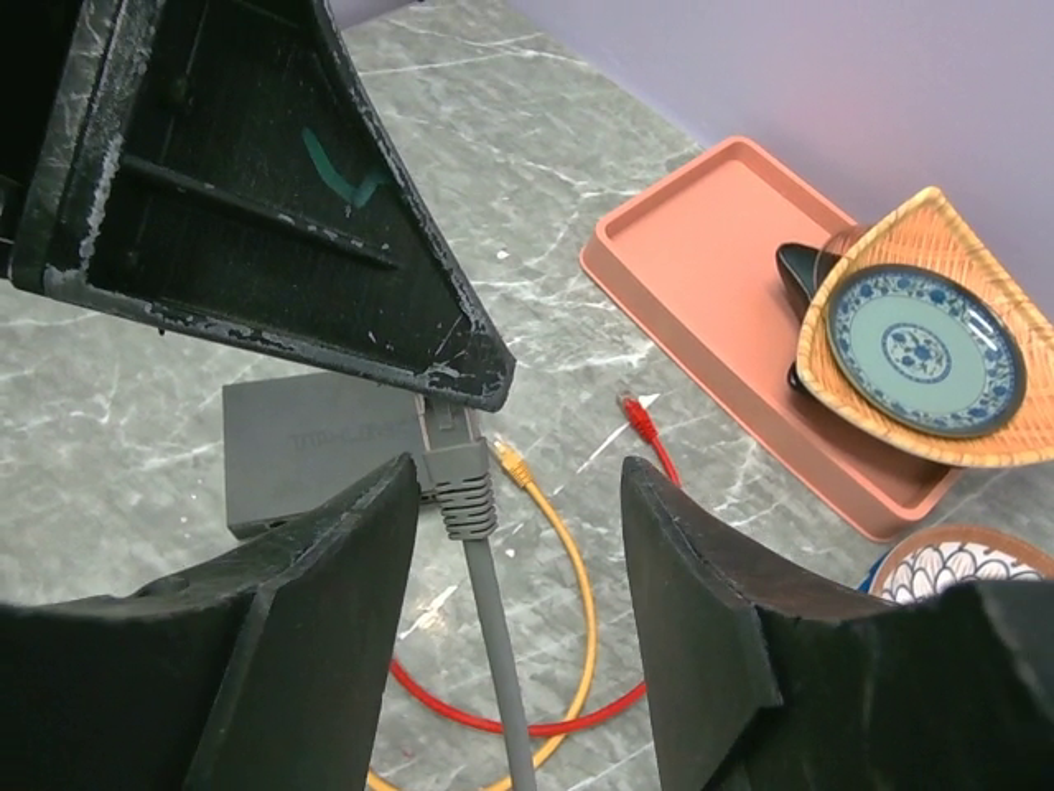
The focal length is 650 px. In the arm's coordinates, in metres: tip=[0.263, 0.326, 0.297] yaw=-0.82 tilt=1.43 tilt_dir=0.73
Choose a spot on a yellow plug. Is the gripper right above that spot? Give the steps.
Yellow plug: at (514, 465)
Where the gripper would land: (467, 668)
Gap right in the image ~ 0.024 m
Gap up in the image ~ 0.130 m
Image right, in the arm's axes = (cos(yaw), sin(yaw)) = (cos(-0.82), sin(-0.82)) = (0.682, -0.731)
Image up, in the arm's axes = (-sin(yaw), cos(yaw)) = (0.731, 0.682)
Move = gap right * image right + gap up * image up = 0.024 * (0.682, -0.731) + 0.130 * (0.731, 0.682) = (0.111, 0.071) m
Target = tip + move = (0.263, 0.326) + (0.111, 0.071) = (0.374, 0.397) m
Length of the move = sqrt(0.111**2 + 0.071**2) = 0.132 m
Lined up (within 0.02 m)? 0.132 >= 0.02, so no
